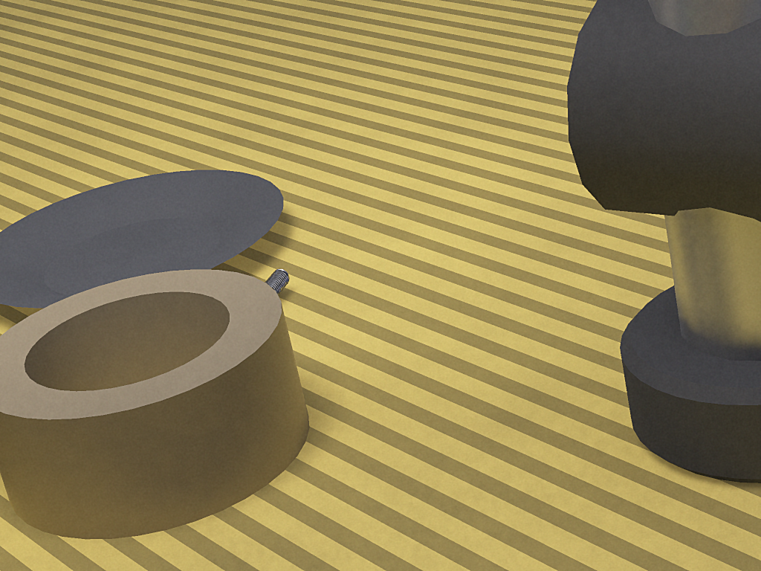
In this image, the depth of the point at 74,1 is roughly 53 in.
The depth of the point at 269,103 exceeds that of the point at 617,309 by 13 in.
The plate seen at 134,233 appears at a camera distance of 35 in.
